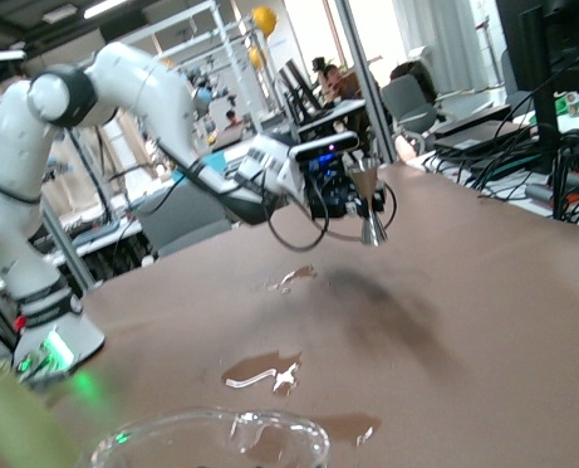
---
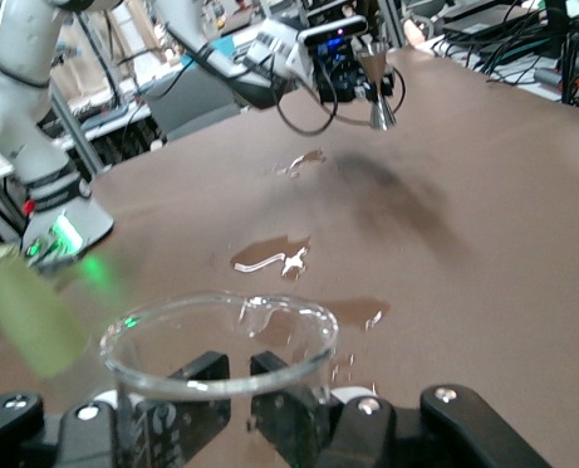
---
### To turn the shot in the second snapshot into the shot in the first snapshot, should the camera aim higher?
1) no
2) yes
2)

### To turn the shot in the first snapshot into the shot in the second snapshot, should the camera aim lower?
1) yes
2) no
1)

